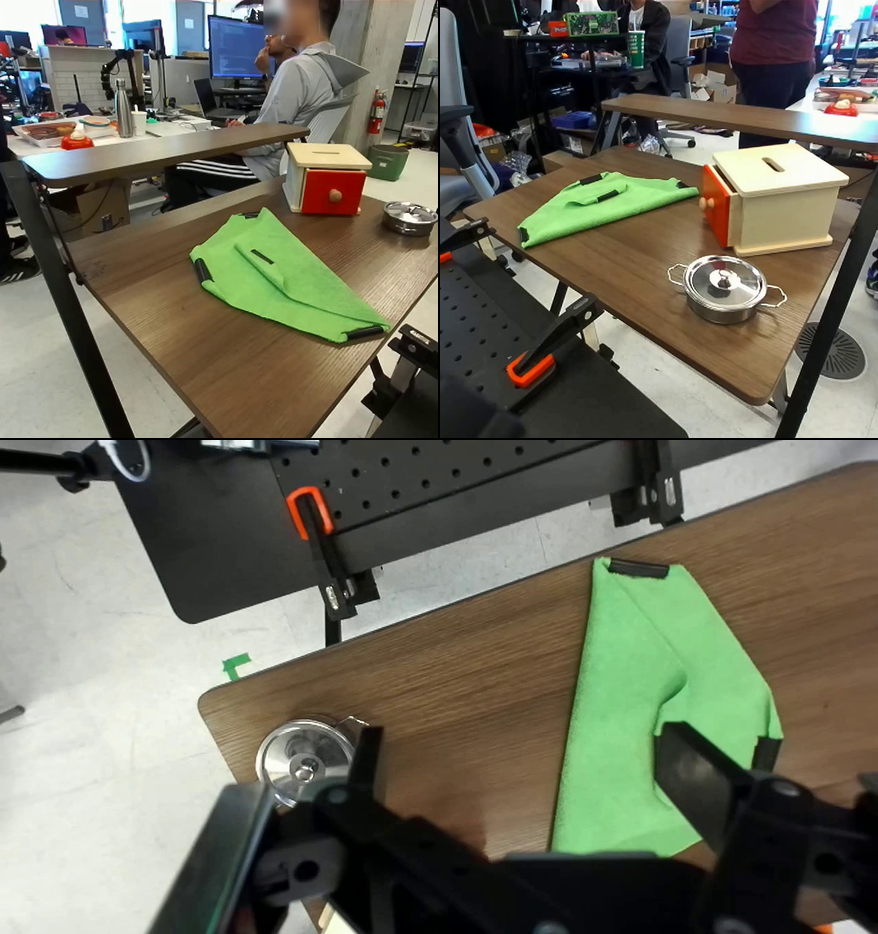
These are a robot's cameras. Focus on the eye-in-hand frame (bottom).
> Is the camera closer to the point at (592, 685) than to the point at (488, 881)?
No
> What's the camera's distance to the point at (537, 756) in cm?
Approximately 49.3 cm
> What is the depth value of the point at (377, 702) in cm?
Approximately 48.9 cm
